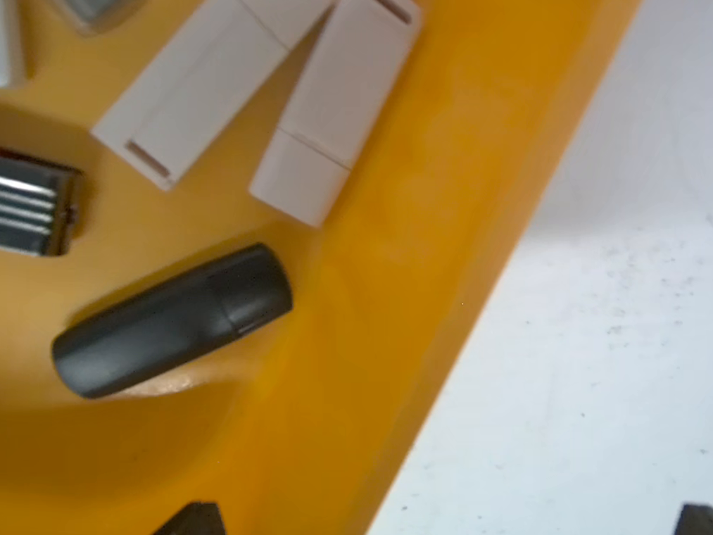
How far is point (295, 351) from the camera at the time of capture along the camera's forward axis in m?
0.127

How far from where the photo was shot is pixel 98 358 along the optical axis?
121 mm

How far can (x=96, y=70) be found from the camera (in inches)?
4.39

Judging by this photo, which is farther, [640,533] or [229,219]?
[640,533]

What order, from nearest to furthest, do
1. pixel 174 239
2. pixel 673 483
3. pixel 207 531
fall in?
pixel 207 531, pixel 174 239, pixel 673 483

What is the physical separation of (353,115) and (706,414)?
0.182 meters

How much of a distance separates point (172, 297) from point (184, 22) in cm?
5.8

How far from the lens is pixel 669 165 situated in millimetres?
143

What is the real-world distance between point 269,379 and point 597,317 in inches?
4.29

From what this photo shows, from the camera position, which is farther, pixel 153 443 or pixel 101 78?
pixel 153 443

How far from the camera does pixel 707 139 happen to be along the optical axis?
143 mm

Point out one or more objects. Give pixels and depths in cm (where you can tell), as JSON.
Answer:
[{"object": "storage box", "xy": [418, 222]}, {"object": "black capped drive", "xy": [172, 319], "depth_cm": 12.1}]

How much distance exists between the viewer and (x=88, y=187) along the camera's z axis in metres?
0.118

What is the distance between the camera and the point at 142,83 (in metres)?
0.108

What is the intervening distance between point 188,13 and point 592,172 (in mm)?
117

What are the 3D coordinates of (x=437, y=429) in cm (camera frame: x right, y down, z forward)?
(2.7, 4.9, 15.4)

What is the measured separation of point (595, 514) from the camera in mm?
178

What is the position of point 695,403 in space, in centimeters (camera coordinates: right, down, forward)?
(13.8, 5.2, 17.3)
